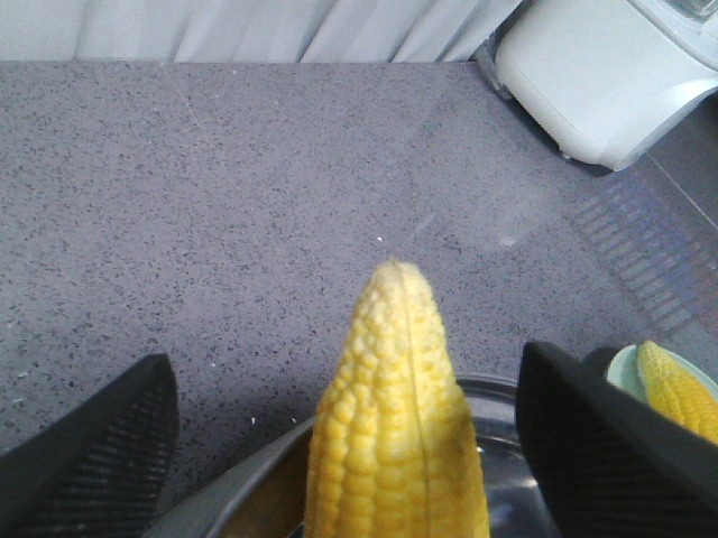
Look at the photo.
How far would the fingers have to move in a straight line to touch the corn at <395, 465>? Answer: 1.9 centimetres
